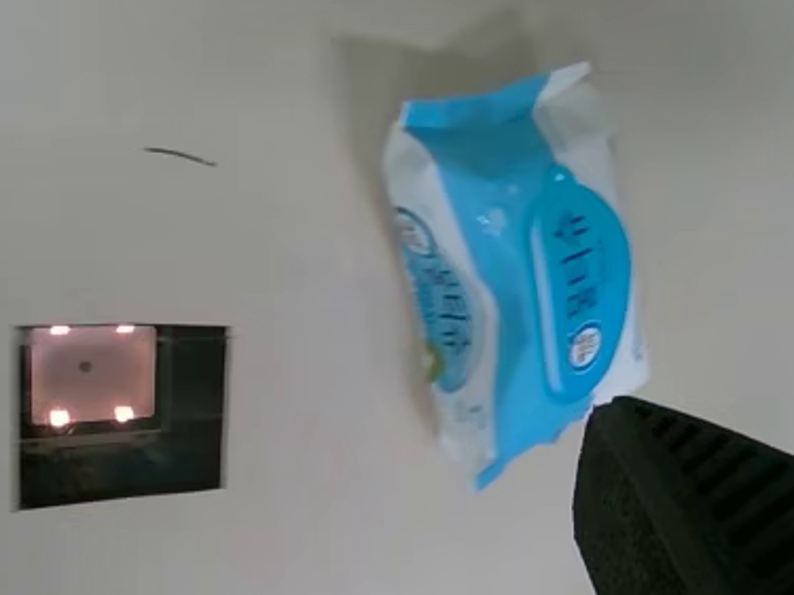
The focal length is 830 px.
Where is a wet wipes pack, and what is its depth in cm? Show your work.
Position in the image: (515, 250)
Opposite edges: (484, 93), (557, 435)
Apparent span = √((557 − 484)² + (435 − 93)²) = 350 px
Physical span ≈ 12.4 cm
Depth = focal length × physical span / apparent span = 830 × 12.4 / 350 = 29.4 cm
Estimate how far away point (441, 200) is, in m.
0.27
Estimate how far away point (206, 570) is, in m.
0.30
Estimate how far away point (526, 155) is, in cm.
27.6
